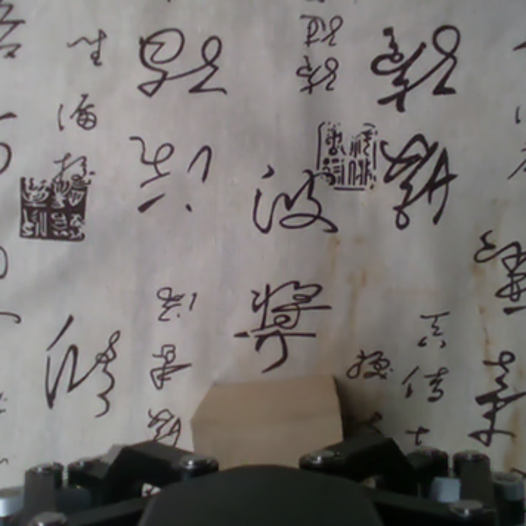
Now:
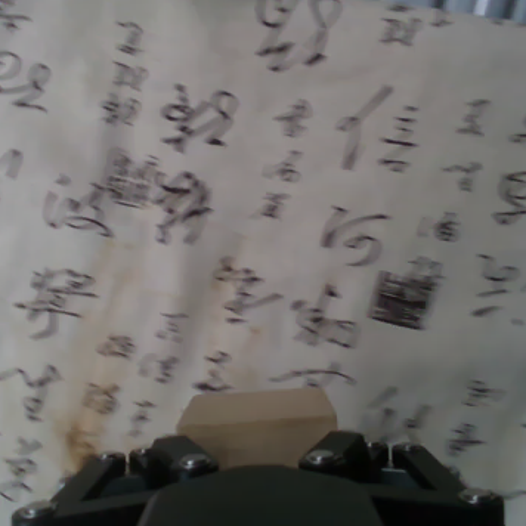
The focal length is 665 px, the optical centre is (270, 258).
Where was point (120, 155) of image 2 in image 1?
[329, 130]
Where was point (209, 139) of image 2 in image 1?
[435, 89]
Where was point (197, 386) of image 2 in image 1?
[478, 399]
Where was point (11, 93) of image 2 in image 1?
[181, 79]
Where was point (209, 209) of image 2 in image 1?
[453, 175]
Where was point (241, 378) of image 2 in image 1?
out of view
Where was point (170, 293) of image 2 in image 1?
[422, 288]
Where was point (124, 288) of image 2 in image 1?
[364, 292]
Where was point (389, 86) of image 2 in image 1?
out of view
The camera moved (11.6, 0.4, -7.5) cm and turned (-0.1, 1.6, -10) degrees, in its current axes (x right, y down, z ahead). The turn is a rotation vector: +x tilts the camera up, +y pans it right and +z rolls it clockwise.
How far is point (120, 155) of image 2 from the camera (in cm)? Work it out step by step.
In image 1: (329, 130)
Lens distortion: small
Without the rotation = (329, 130) rotated by (0.1, -1.6, 10) degrees = (332, 140)
Shift in x = 332 − 120 = 212 px
Pixels from centre = 332 − 270 = 62 px
Depth = (focal length × move right − pixels from centre × move ahead) / shift = (665 × 11.6 − 62 × (-7.5)) / 212 = (7714 − (-465)) / 212 = 8179 / 212 = 38.6 cm
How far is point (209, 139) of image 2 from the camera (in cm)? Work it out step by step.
In image 1: (435, 89)
Lens distortion: small
Without the rotation = (435, 89) rotated by (0.1, -1.6, 10) degrees = (442, 118)
Shift in x = 442 − 209 = 233 px
Pixels from centre = 442 − 270 = 172 px
Depth = (focal length × move right − pixels from centre × move ahead) / shift = (665 × 11.6 − 172 × (-7.5)) / 233 = (7714 − (-1290)) / 233 = 9004 / 233 = 38.6 cm
